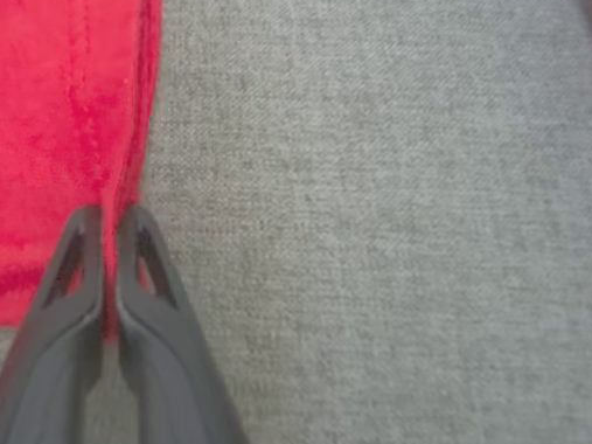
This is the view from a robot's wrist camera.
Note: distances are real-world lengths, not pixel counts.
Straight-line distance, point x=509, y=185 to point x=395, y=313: 4 cm.
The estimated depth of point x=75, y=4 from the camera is 11 cm.
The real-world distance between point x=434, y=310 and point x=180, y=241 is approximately 5 cm.
